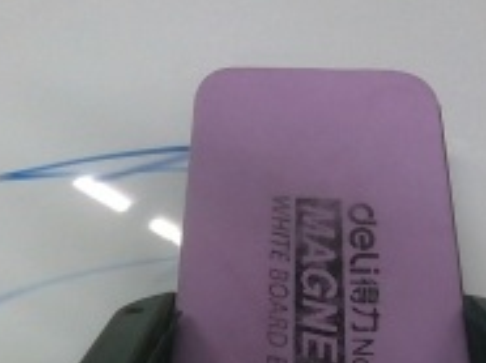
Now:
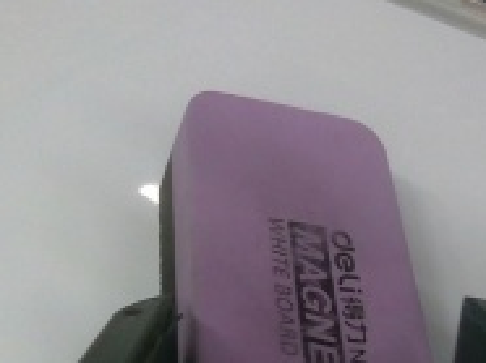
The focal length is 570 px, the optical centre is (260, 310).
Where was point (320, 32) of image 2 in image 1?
out of view
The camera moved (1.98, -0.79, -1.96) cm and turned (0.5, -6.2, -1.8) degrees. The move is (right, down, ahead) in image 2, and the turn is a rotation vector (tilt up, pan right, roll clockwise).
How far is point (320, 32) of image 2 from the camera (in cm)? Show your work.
Same point in image 1: out of view, so can't triangulate
Depth by eye ≈ 18.9 cm
